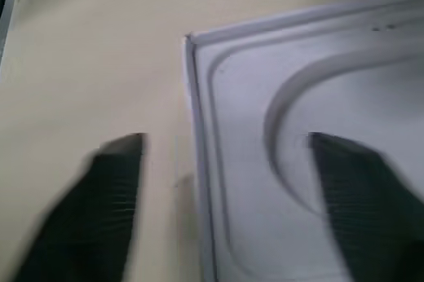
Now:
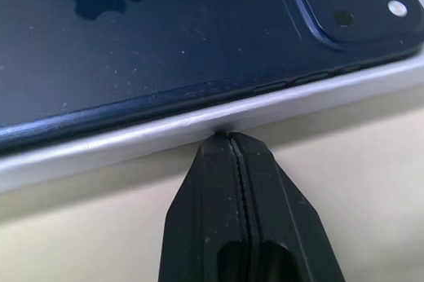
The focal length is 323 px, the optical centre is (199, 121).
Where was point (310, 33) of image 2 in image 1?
out of view
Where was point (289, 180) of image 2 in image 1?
on the gripper
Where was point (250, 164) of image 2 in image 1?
on the gripper
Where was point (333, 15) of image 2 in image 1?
out of view
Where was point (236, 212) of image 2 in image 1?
on the gripper
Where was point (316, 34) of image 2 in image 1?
out of view
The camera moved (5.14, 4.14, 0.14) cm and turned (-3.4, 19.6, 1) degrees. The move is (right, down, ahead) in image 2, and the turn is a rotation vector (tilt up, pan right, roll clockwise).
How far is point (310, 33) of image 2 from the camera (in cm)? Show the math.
Match in image 1: out of view, so can't triangulate
Estimated depth ≈ 9.6 cm
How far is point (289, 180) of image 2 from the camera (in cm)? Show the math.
Match in image 1: it moves with the camera, so can't triangulate
Estimated depth ≈ 7.2 cm
